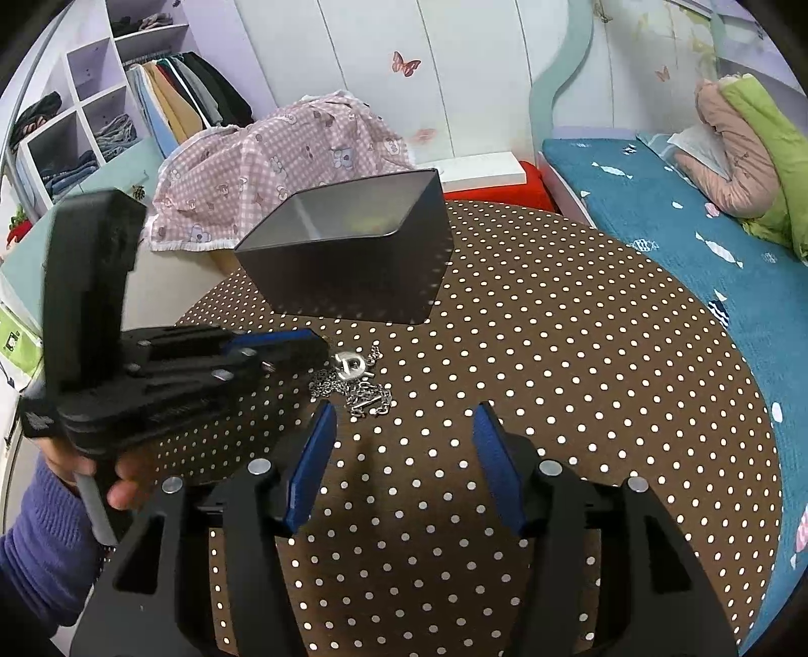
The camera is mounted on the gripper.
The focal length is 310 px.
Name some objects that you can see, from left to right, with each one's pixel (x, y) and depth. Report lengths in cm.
pink checkered cloth: [220, 182], 70.3 cm
silver metal chain: [350, 377], 18.5 cm
black box: [378, 248], 16.2 cm
white box: [471, 172], 110.7 cm

